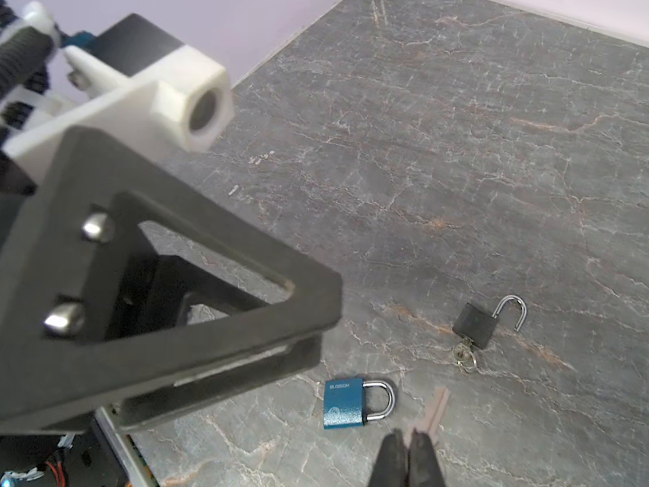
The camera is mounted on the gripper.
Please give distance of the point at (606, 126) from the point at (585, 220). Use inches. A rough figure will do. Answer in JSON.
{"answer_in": 5}
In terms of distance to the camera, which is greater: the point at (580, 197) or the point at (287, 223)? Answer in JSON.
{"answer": "point at (287, 223)"}
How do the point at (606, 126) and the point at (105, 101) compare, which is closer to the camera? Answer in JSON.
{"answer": "point at (105, 101)"}
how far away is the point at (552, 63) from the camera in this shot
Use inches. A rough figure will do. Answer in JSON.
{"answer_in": 19}
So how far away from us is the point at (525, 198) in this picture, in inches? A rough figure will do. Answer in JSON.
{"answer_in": 15}
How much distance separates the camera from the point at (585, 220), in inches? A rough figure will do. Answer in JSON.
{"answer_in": 14}
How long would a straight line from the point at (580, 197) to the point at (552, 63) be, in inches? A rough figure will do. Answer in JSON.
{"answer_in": 8}
